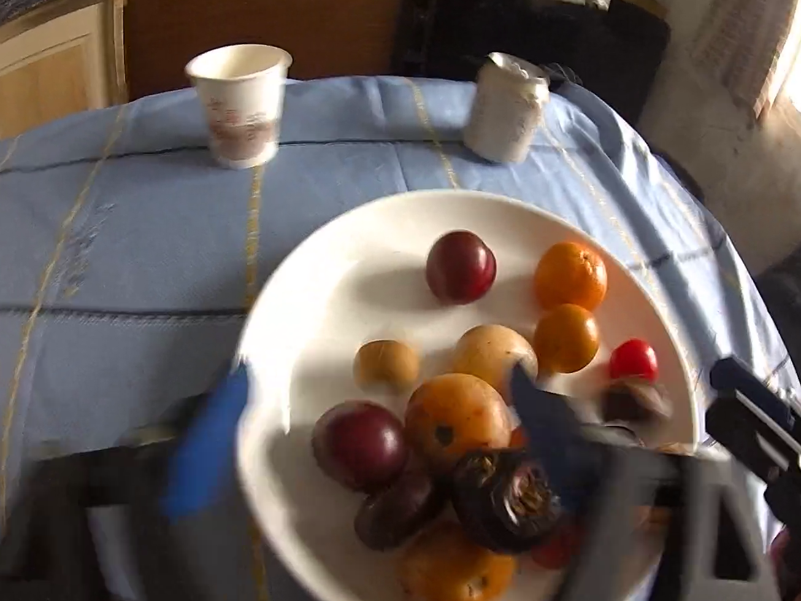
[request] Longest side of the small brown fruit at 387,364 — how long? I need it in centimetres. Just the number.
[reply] 3.2
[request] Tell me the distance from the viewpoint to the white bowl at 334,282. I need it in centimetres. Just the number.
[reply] 19.6
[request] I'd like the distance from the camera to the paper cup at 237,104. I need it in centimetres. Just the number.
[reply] 23.3
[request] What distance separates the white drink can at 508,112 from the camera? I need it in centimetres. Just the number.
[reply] 28.8
